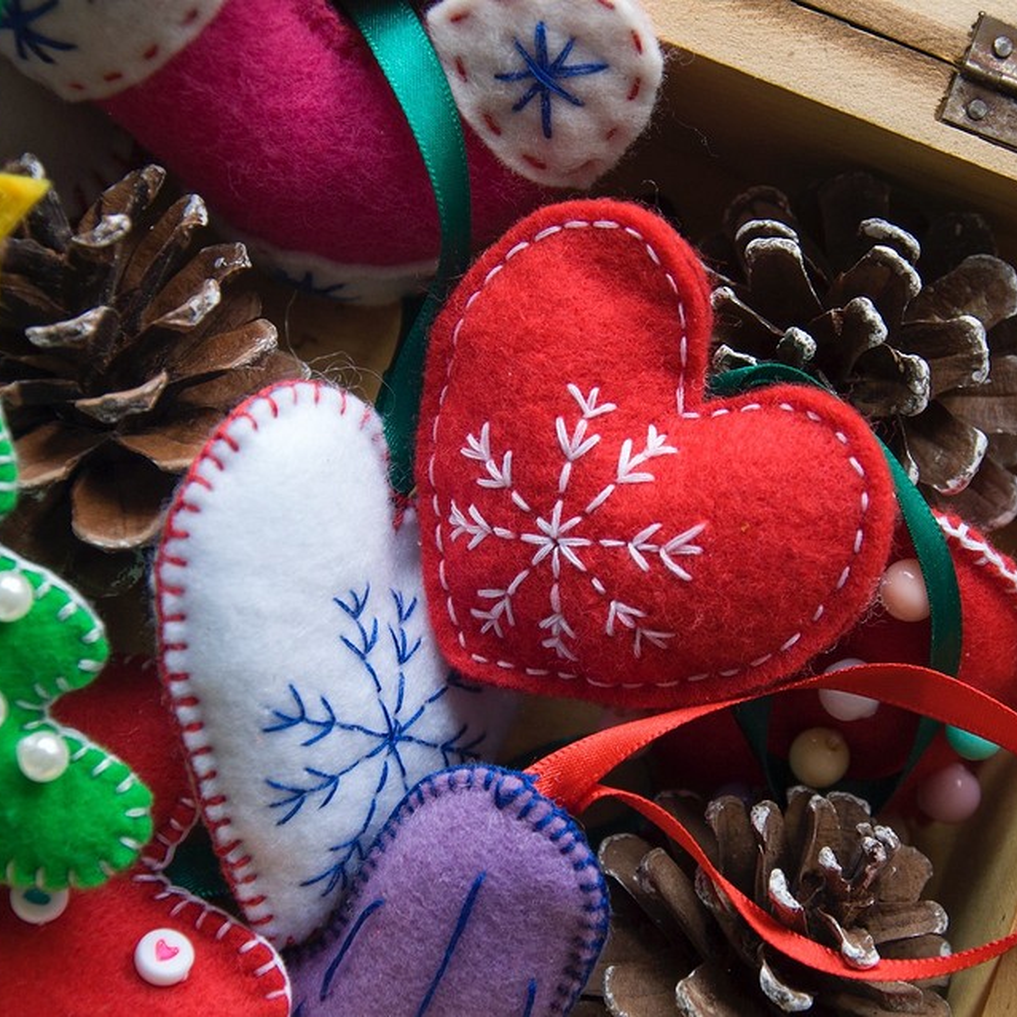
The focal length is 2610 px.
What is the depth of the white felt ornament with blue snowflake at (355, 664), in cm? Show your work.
Edges: (324, 383), (274, 944)
Actual size ≈ 8.0 cm
Size in pixels = √((324 − 274)² + (944 − 383)²) = 563 px
Distance from the camera = focal length × actual size / size in pixels = 2610 × 8.0 / 563 = 37.1 cm
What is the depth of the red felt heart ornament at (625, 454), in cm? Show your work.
Edges: (631, 203), (631, 708)
Actual size ≈ 7.3 cm
Size in pixels = 708 − 203 = 505 px
Distance from the camera = focal length × actual size / size in pixels = 2610 × 7.3 / 505 = 37.7 cm
